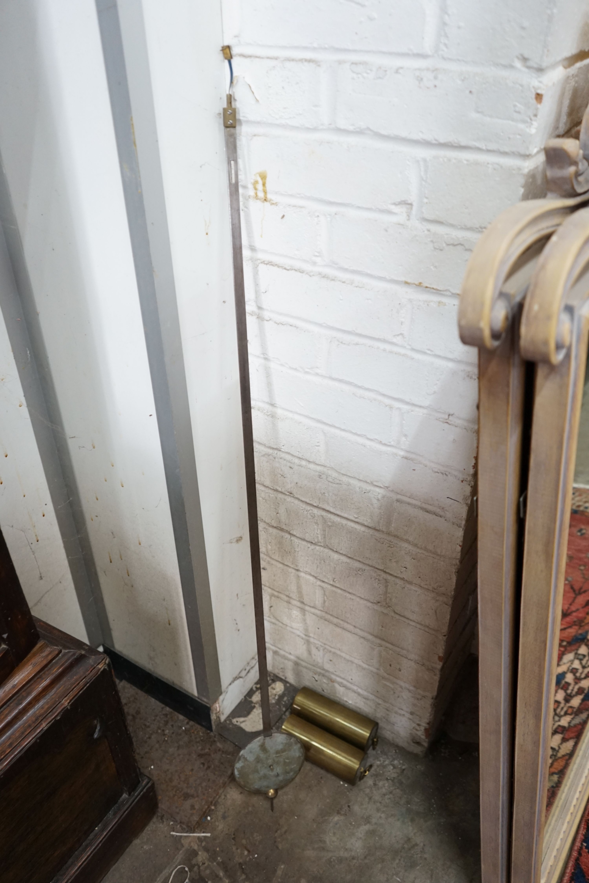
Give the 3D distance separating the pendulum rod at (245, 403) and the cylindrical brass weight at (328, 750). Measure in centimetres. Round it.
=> Around 60cm
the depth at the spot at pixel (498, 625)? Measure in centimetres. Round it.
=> Around 82cm
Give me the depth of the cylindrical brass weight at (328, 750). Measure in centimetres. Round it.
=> Around 132cm
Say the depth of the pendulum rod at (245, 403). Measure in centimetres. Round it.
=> Around 109cm
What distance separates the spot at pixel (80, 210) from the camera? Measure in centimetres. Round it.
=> Around 100cm
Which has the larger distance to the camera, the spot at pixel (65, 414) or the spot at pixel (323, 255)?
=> The spot at pixel (65, 414)
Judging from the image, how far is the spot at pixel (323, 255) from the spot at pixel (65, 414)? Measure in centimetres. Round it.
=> Around 45cm
